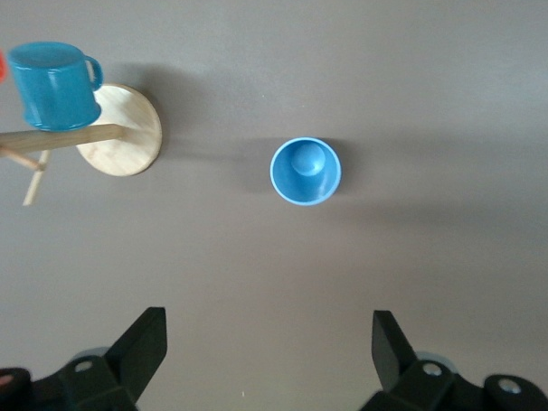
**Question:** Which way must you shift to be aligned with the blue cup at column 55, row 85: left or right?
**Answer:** From what I can see, left.

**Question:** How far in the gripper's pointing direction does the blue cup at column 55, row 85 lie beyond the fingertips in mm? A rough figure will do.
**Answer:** The blue cup at column 55, row 85: 194 mm.

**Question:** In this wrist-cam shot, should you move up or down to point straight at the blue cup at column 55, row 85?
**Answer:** In the picture, up.

